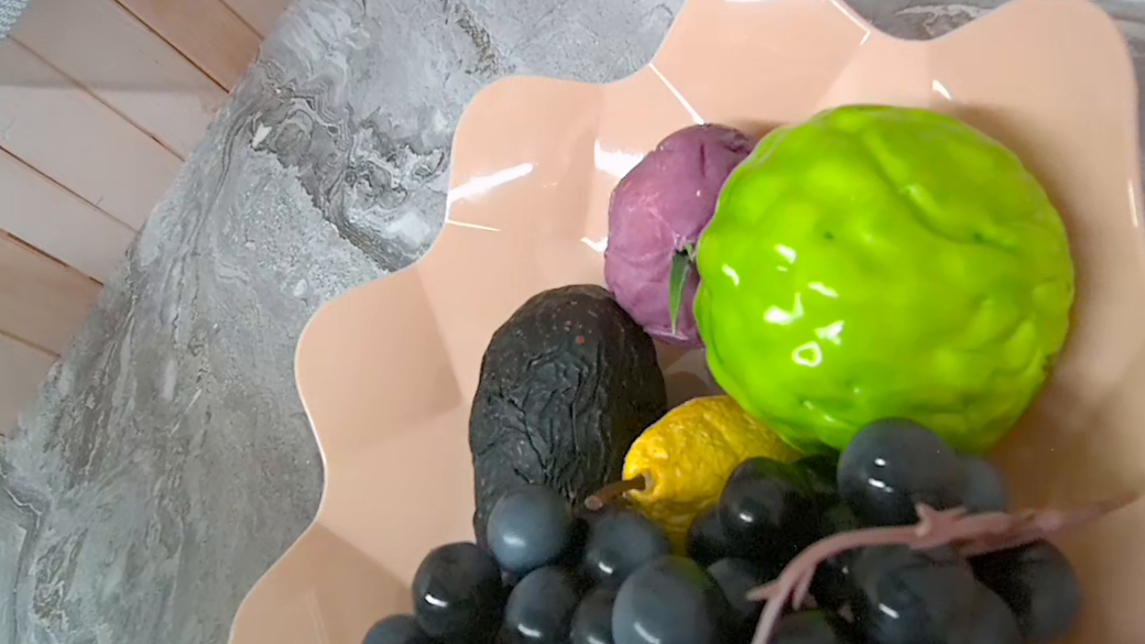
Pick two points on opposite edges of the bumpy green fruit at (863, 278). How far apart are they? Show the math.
Real span ≈ 7.0 cm
Opposite edges: (702, 277), (1073, 280)
Span in the image = √((1073 - 702)² + (280 - 277)²) = 371 px
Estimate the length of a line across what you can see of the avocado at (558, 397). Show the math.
Real span ≈ 5.5 cm
Opposite edges: (469, 427), (657, 365)
Span in the image = √((657 - 469)² + (427 - 365)²) = 198 px
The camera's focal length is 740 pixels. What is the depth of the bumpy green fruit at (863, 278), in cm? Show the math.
Depth = focal length · real span / span in the image = 740 · 7.0 / 371 = 14.0 cm
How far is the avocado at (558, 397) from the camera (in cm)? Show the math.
Depth = focal length · real span / span in the image = 740 · 5.5 / 198 = 20.6 cm
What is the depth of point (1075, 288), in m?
0.15
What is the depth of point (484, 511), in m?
0.20
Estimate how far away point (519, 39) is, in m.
0.39
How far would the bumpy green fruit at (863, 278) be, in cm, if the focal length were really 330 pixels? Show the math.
Depth = focal length · real span / span in the image = 330 · 7.0 / 371 = 6.2 cm
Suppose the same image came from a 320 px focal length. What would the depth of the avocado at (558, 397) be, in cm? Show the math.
Depth = focal length · real span / span in the image = 320 · 5.5 / 198 = 8.9 cm
